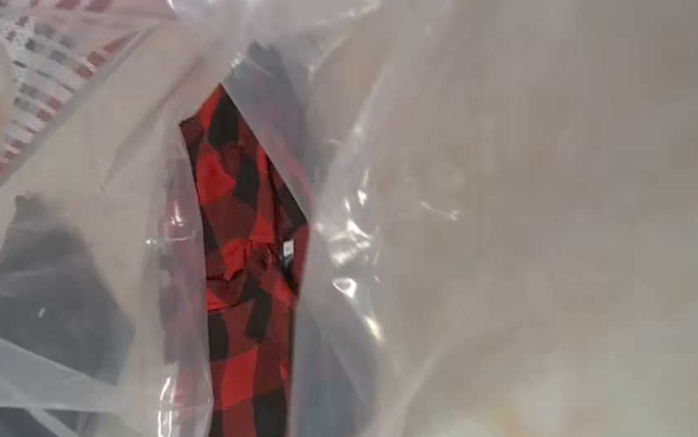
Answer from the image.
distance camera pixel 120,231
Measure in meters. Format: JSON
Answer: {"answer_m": 0.591}
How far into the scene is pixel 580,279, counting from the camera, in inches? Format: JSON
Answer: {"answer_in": 13.6}
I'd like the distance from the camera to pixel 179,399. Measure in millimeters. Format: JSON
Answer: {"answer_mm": 483}
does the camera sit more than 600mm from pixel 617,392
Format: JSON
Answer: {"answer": false}
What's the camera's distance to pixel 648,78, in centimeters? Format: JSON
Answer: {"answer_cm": 35.0}
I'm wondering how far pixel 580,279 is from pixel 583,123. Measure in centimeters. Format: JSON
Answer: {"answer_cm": 8.8}
